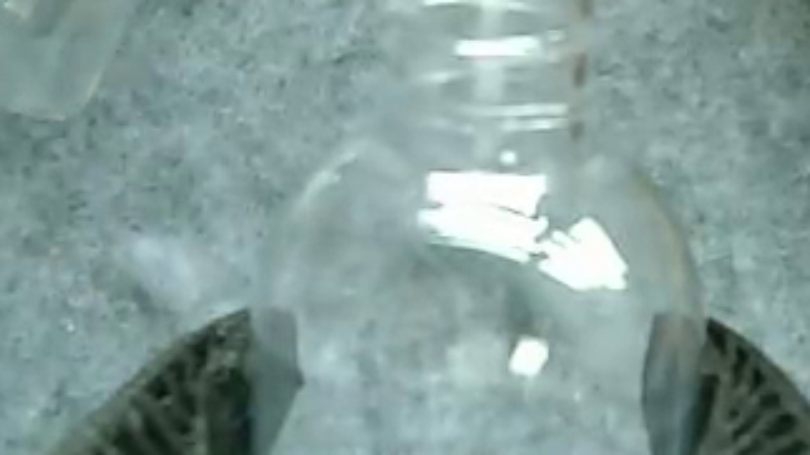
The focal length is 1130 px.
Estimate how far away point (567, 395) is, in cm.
10.8
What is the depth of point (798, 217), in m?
0.176
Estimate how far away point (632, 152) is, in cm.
17.9
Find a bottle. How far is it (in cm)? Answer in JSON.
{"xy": [481, 317], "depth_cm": 10.7}
